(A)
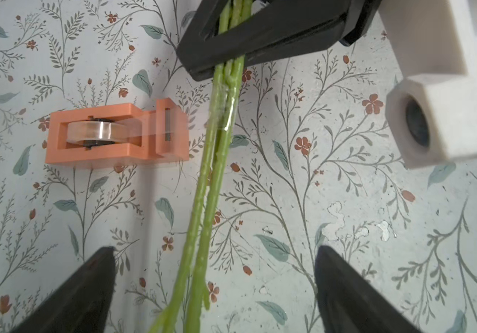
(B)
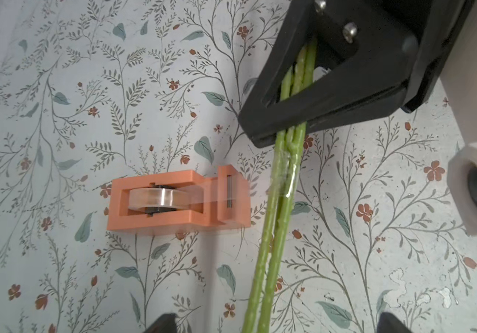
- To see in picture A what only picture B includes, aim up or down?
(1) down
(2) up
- 2
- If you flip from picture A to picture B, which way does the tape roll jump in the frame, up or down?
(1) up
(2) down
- 2
